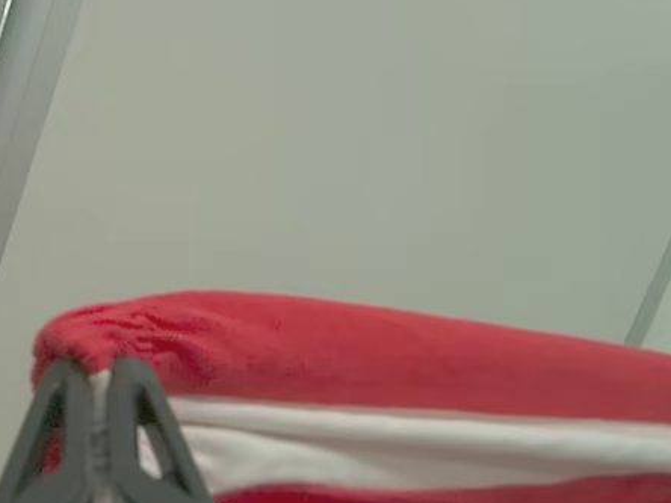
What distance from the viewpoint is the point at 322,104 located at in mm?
590

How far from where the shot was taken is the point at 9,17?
0.401 meters

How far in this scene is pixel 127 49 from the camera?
46.5 centimetres

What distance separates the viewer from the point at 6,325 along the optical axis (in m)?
0.449

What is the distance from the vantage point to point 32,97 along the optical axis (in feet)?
1.397

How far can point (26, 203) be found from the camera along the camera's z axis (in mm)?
440

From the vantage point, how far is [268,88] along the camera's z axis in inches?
21.70
